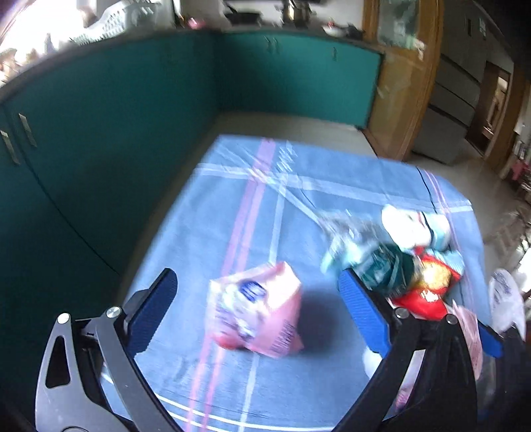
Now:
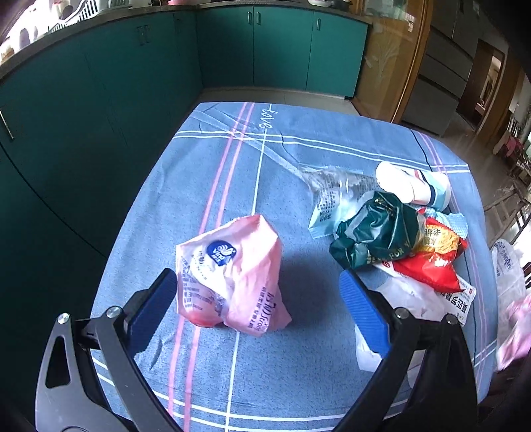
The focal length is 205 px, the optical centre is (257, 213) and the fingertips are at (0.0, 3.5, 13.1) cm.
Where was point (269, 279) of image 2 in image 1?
[290, 317]
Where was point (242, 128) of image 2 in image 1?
[262, 167]
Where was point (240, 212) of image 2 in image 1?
[262, 251]
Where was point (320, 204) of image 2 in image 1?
[331, 247]
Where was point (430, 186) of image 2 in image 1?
[430, 230]
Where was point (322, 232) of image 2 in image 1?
[333, 273]
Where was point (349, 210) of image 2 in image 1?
[357, 254]
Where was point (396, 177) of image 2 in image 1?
[400, 223]
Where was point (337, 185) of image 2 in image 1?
[347, 233]
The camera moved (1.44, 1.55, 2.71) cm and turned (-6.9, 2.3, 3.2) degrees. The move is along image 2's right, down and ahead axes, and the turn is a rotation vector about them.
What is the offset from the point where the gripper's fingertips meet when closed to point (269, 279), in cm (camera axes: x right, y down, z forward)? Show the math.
Match in image 1: (290, 317)
Lens distortion: too large to triangulate
Depth ~ 10.2 cm
Right of the camera = (x - centre x) * depth / focal length = (269 - 257) * 10.2 / 205 = 0.6 cm
Down from the camera = (y - centre y) * depth / focal length = (279 - 213) * 10.2 / 205 = 3.3 cm
From the fingertips = (right, down, depth) - fingertips = (0.6, 3.3, 10.2) - (0.0, 3.5, 13.1) = (0.6, -0.2, -2.9) cm
If I closed now, would that point be between the fingertips? maybe
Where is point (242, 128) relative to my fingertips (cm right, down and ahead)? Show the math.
Match in image 1: (262, 167)
Lens distortion: too large to triangulate
Depth ~ 28.0 cm
Right of the camera ~ -2.1 cm
Down from the camera ~ -12.4 cm
From the fingertips = (right, down, depth) - fingertips = (-2.1, -12.4, 28.0) - (0.0, 3.5, 13.1) = (-2.1, -15.9, 14.9) cm
If I closed now, would that point be between the fingertips? no
